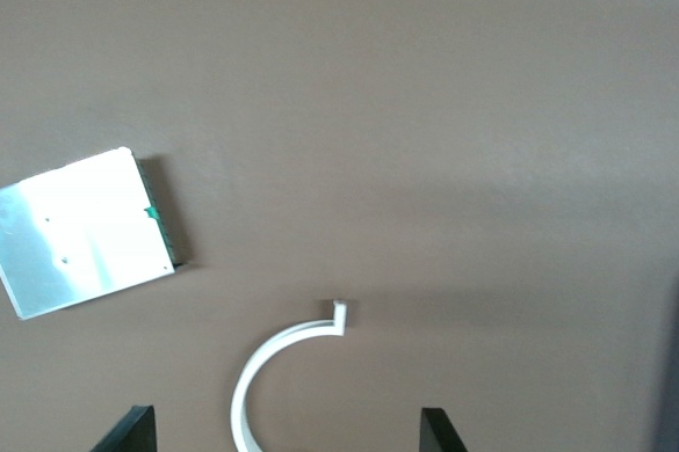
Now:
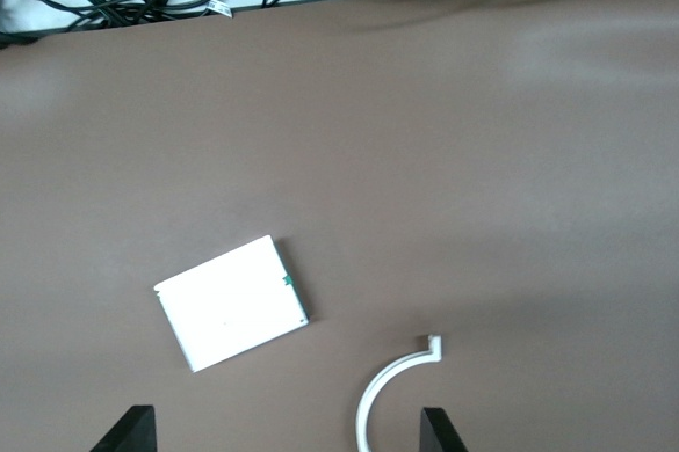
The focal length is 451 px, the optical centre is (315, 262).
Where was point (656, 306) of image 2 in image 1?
[615, 294]
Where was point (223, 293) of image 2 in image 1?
[60, 219]
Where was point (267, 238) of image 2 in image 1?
[126, 151]
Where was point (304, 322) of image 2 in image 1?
[172, 270]
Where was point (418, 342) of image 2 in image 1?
[319, 308]
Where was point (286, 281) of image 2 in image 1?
[148, 213]
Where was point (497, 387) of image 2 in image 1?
[410, 372]
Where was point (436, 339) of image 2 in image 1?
[342, 306]
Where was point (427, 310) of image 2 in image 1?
[336, 268]
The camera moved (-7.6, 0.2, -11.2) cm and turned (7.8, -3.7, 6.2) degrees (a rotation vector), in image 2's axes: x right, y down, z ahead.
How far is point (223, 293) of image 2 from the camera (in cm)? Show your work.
Same point in image 1: (60, 219)
Lens distortion: small
Corrected for the turn = (60, 219) rotated by (-7.8, 3.7, -6.2) degrees = (97, 306)
Disparity in x = 97 - 223 = -126 px
Pixels from centre = 97 - 315 = -218 px
Depth = (focal length × move right - pixels from centre × move ahead) / disparity = (451 × (-7.6) - (-218) × (-11.2)) / (-126) = (-3427.6 - 2441.6) / (-126) = -5869.2 / (-126) = 46.6 cm
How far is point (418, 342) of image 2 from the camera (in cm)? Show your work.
Same point in image 1: (319, 308)
Lens distortion: small
Corrected for the turn = (319, 308) rotated by (-7.8, 3.7, -6.2) degrees = (357, 369)
Disparity in x = 357 - 418 = -61 px
Pixels from centre = 357 - 315 = 42 px
Depth = (focal length × move right - pixels from centre × move ahead) / disparity = (451 × (-7.6) - 42 × (-11.2)) / (-61) = (-3427.6 - (-470.4)) / (-61) = -2957.2 / (-61) = 48.5 cm
